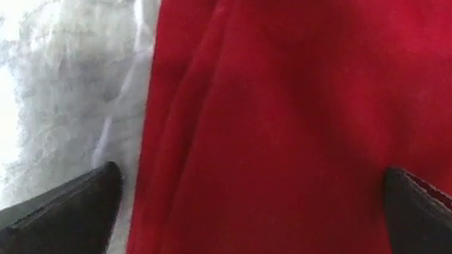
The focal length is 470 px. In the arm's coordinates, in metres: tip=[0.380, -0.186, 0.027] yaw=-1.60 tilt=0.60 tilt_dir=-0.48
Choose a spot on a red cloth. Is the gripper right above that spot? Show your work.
Red cloth: pixel (364, 131)
Spot straight below the gripper: (247, 176)
Error right in the picture ≈ 0.036 m
Error up in the picture ≈ 0.014 m
Picture right, in the arm's axes = (cos(yaw), sin(yaw)) = (cos(-1.60), sin(-1.60)) = (-0.029, -1.000)
Picture up, in the arm's axes = (-sin(yaw), cos(yaw)) = (1.000, -0.029)
Move = error right × picture right + error up × picture up = 0.036 × (-0.029, -1.000) + 0.014 × (1.000, -0.029) = (0.013, -0.036) m
Target = tip + move = (0.380, -0.186) + (0.013, -0.036) = (0.393, -0.222) m
Length of the move = √(0.013² + (-0.036)²) = 0.038 m
Lined up (within 0.02 m)? 0.038 ≥ 0.02, so no
